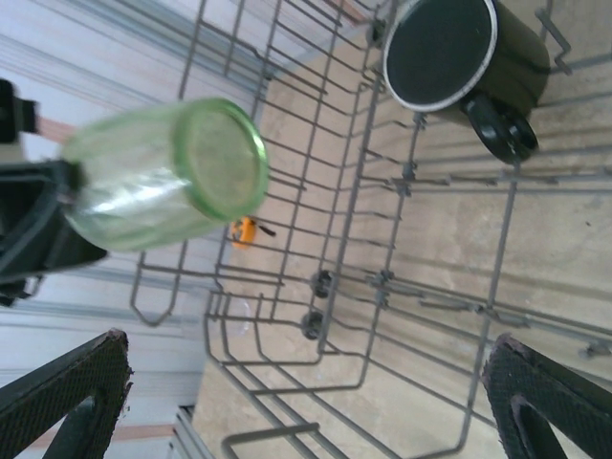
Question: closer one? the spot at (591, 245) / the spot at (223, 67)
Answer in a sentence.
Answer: The spot at (591, 245) is in front.

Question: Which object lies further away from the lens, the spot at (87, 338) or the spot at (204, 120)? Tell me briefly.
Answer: The spot at (87, 338).

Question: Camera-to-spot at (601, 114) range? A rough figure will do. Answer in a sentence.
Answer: The spot at (601, 114) sits about 0.28 m away.

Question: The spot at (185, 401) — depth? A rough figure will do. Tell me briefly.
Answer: About 0.79 m.

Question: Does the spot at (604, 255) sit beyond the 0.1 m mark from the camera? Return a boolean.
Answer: true

